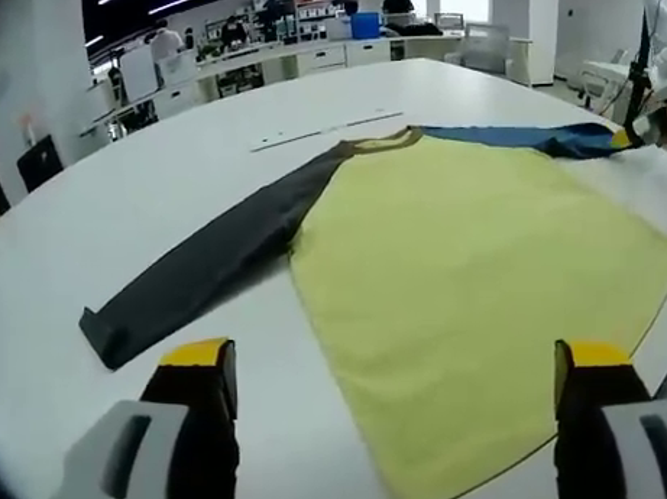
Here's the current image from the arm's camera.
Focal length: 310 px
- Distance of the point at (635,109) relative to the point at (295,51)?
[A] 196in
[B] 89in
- B
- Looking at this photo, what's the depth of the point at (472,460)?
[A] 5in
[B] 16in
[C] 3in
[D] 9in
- A
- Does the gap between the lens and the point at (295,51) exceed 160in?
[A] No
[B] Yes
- A
